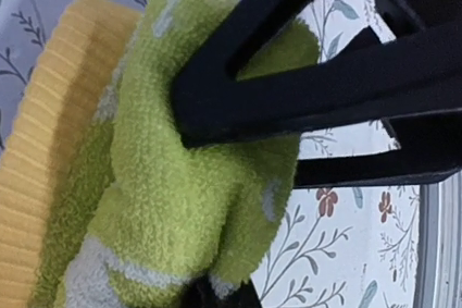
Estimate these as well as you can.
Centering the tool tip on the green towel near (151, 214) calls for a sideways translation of 14 mm to the left.
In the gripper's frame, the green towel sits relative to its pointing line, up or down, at 35 mm up.
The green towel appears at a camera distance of 73 mm.
